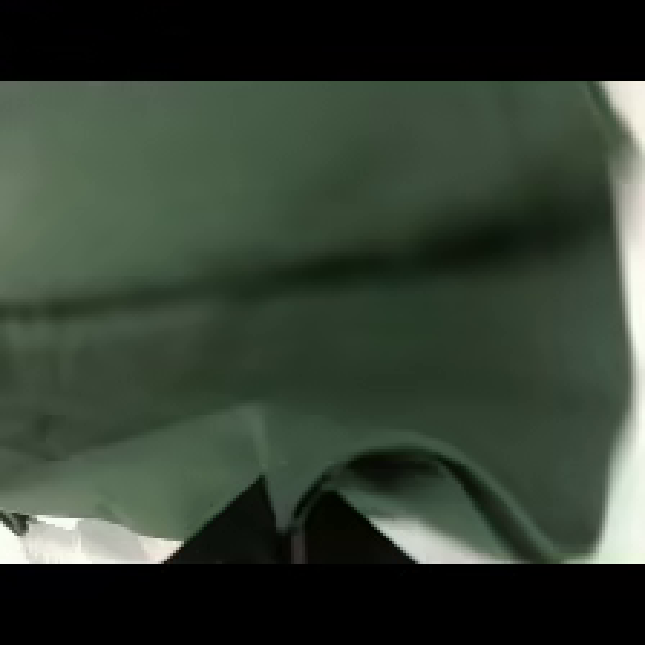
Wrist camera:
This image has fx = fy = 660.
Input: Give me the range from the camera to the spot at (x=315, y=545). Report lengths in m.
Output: 0.14 m
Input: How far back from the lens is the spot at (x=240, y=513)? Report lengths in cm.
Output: 16 cm
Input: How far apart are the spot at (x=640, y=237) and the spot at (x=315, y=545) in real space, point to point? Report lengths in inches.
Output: 5 in
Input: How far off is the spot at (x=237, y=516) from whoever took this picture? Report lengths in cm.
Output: 15 cm
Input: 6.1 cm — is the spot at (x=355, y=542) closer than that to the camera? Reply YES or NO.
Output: NO
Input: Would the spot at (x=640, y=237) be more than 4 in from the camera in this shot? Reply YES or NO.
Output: YES
